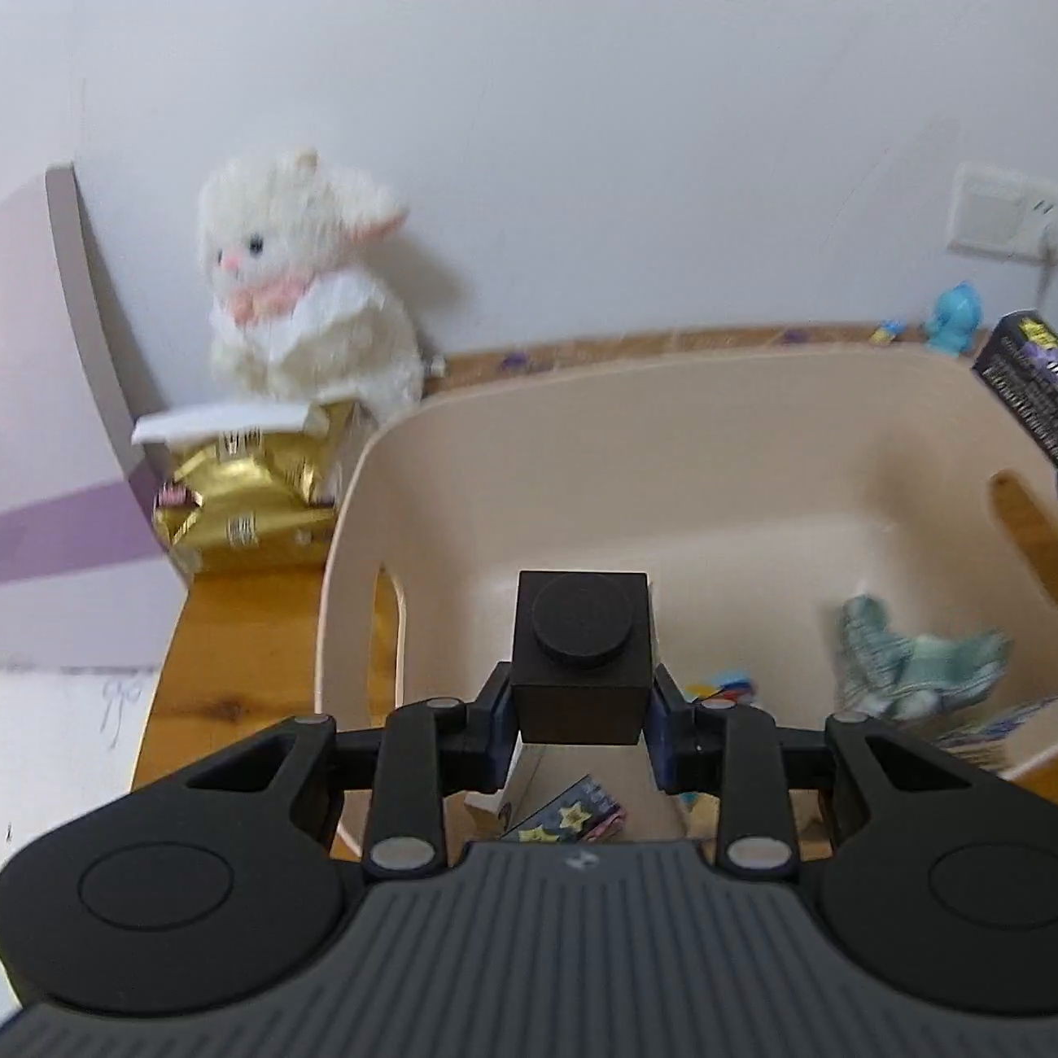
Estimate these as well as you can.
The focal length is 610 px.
Sliding the plush lamb over to the beige plastic bin near (768,487) would move it in the image in this vertical direction: down.
To place the small black box near (583,637) at the plush lamb, the robot would have to move it horizontally to the left in the image.
The side of the image the plush lamb must move toward to reach the beige plastic bin near (768,487) is the right.
the on-screen vertical direction for getting the plush lamb to the small black box near (583,637) is down
Pushing the small black box near (583,637) to the plush lamb moves it, in depth from the camera, farther
the depth move for the small black box near (583,637) to reach the beige plastic bin near (768,487), relative to the camera, is farther
